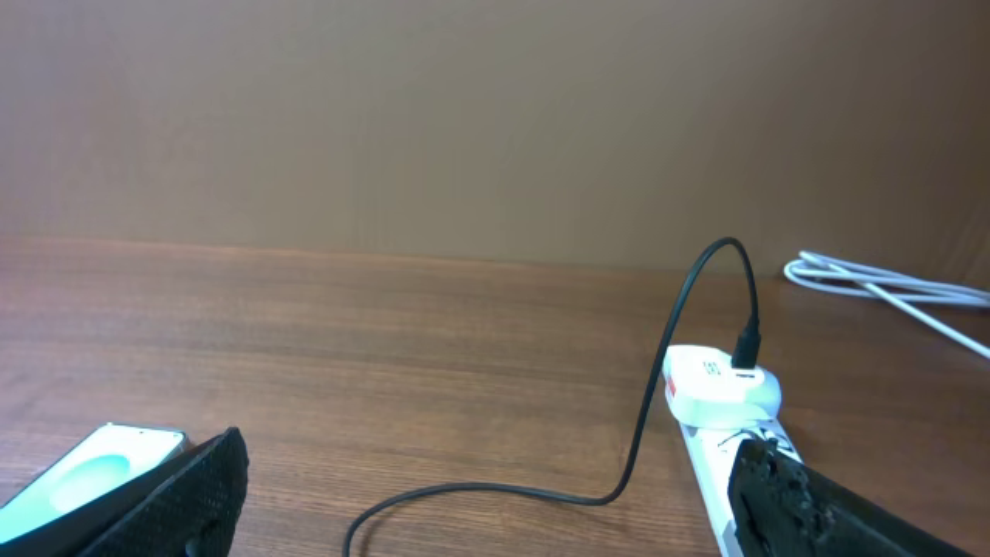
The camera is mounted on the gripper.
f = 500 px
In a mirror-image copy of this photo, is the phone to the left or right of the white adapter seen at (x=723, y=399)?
Right.
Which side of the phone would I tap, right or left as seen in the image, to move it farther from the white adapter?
Right.
